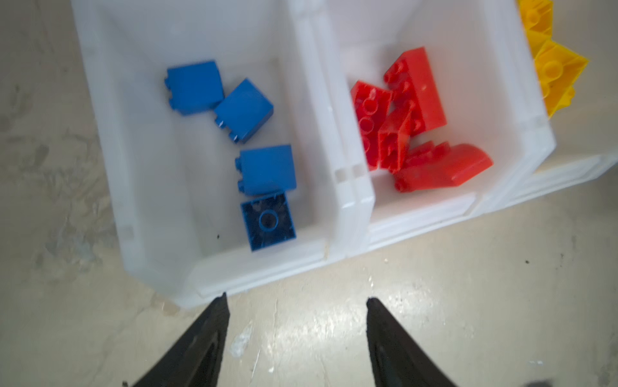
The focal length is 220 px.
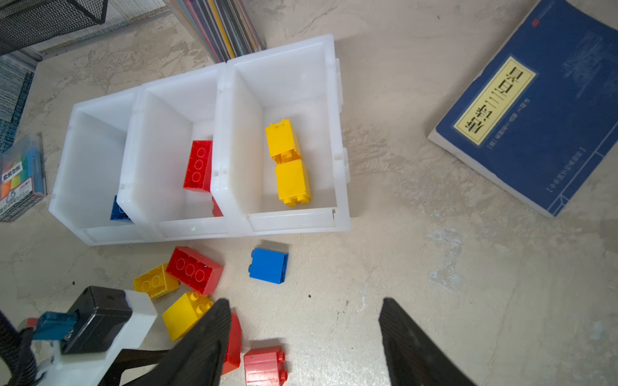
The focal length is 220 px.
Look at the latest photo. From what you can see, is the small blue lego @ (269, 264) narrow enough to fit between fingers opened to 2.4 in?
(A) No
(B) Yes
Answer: (B)
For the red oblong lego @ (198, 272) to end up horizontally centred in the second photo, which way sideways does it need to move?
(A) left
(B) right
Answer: (B)
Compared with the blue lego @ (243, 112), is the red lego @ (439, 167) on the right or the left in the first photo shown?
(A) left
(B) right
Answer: (B)
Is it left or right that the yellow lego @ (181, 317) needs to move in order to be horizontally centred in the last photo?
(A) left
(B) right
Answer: (B)
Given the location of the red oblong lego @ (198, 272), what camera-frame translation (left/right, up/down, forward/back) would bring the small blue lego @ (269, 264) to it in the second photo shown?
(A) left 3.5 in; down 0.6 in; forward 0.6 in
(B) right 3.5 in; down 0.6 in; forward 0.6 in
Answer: (A)
